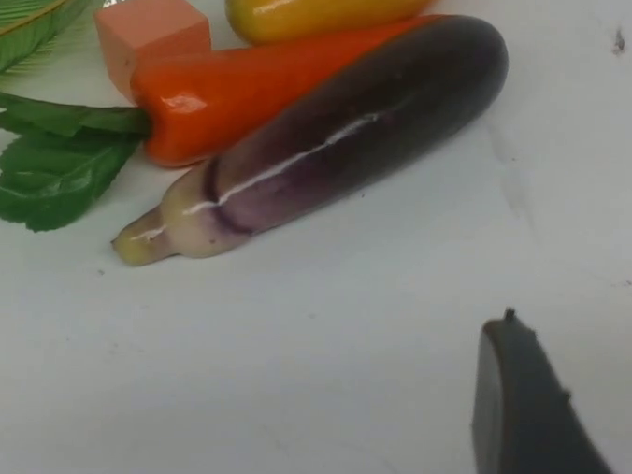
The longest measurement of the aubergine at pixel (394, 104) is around 16 cm.
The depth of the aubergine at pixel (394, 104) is 30 cm.
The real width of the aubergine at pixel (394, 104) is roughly 4 cm.
